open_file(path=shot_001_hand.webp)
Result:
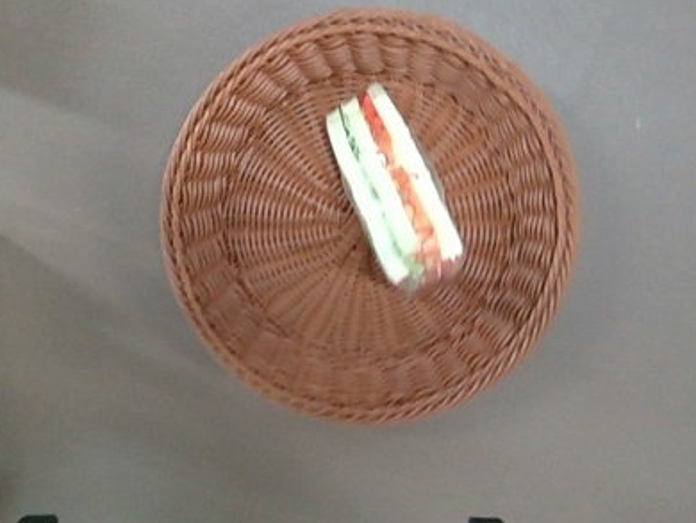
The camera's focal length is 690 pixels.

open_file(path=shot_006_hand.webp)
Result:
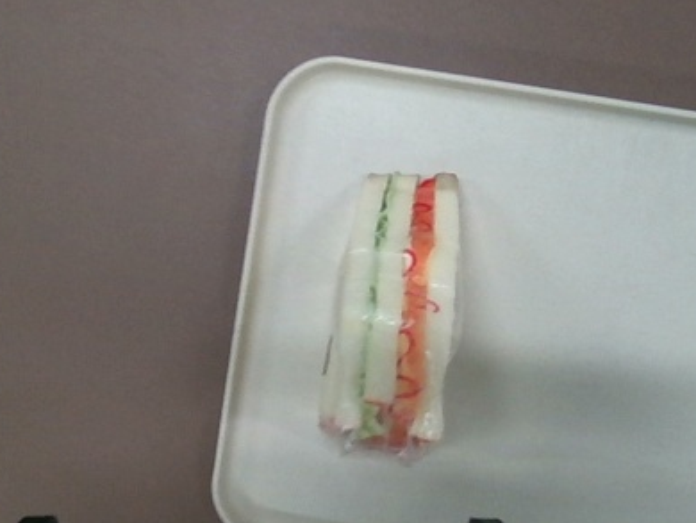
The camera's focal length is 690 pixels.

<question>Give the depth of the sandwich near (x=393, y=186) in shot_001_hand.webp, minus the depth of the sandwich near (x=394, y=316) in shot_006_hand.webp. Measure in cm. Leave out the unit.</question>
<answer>14.1</answer>
